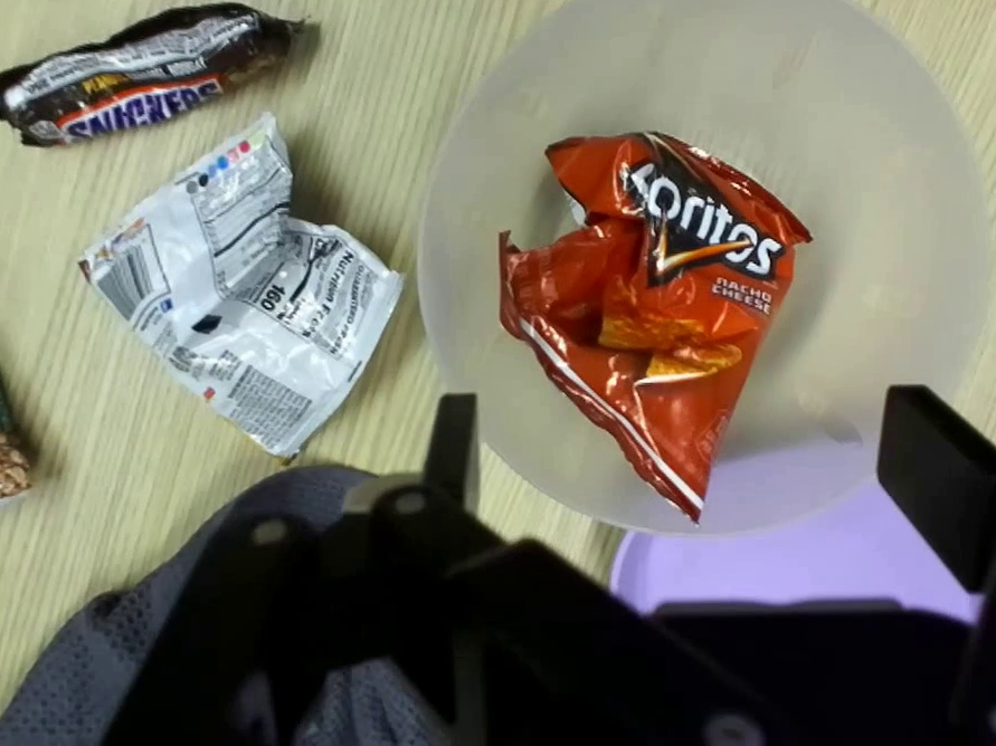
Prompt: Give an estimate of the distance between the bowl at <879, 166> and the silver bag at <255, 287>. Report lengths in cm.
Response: Roughly 26.4 cm

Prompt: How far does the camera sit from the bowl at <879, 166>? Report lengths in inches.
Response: Roughly 13.2 in

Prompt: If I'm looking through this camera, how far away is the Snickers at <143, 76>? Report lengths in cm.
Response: Roughly 34.7 cm

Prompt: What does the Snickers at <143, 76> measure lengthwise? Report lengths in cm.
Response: Roughly 12.8 cm

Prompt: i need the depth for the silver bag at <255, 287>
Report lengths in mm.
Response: Roughly 349 mm

